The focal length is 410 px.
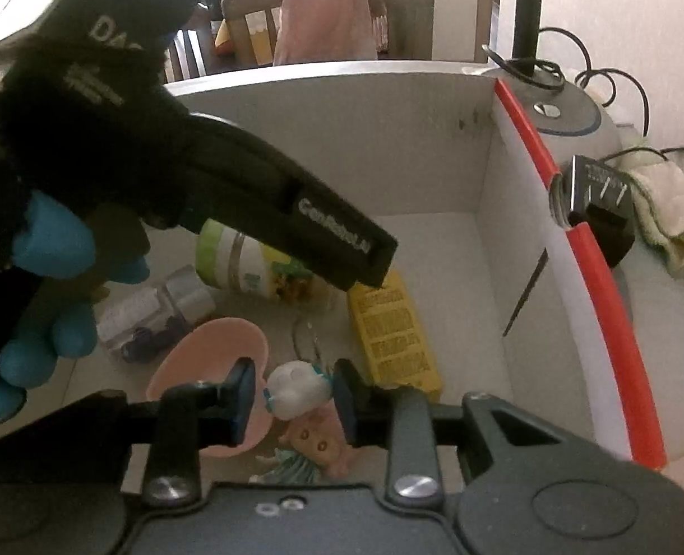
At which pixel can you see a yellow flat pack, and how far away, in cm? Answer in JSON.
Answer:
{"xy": [392, 336], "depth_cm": 19.9}

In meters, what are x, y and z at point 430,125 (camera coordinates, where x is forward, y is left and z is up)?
(0.237, -0.055, 0.090)

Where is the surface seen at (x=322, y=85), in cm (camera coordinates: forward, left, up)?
(21.9, 0.9, 10.8)

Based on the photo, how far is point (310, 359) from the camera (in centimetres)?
22.9

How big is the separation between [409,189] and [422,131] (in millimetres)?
45

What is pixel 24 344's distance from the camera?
93 millimetres

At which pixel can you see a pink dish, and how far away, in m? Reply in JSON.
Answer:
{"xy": [212, 352], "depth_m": 0.212}

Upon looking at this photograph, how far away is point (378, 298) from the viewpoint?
214mm

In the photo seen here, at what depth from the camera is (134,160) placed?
0.329 feet

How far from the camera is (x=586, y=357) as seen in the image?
128mm

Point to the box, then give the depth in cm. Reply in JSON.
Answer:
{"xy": [471, 157], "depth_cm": 25.0}

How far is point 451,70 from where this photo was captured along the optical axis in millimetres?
213

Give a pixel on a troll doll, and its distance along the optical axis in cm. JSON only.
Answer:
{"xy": [313, 448], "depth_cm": 17.2}

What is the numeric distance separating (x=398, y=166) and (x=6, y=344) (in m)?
0.234

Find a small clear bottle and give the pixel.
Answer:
(156, 313)

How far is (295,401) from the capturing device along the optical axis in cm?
12.9

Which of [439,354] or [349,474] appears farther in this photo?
[439,354]

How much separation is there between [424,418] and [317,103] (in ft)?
0.646

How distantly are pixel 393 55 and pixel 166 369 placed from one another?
876 millimetres

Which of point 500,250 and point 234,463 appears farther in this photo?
point 500,250

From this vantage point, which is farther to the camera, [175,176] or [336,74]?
[336,74]

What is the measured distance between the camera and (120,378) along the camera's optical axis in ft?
0.735
